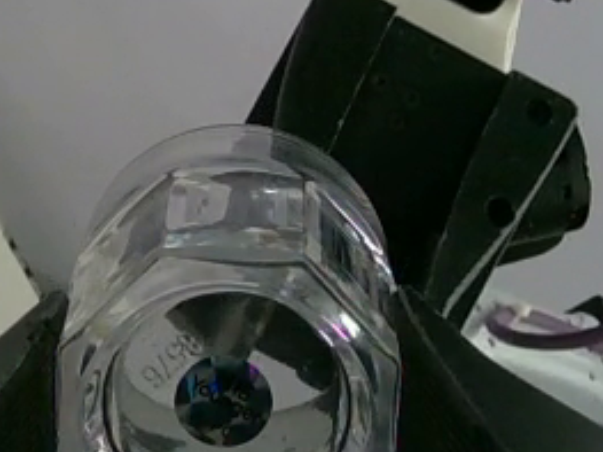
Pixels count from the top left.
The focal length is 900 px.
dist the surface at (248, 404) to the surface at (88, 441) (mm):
23
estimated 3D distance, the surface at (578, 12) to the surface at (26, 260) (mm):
541
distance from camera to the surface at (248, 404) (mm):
124
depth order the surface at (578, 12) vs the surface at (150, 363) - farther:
surface at (578, 12)
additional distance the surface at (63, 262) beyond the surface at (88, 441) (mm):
727
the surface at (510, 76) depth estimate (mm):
245
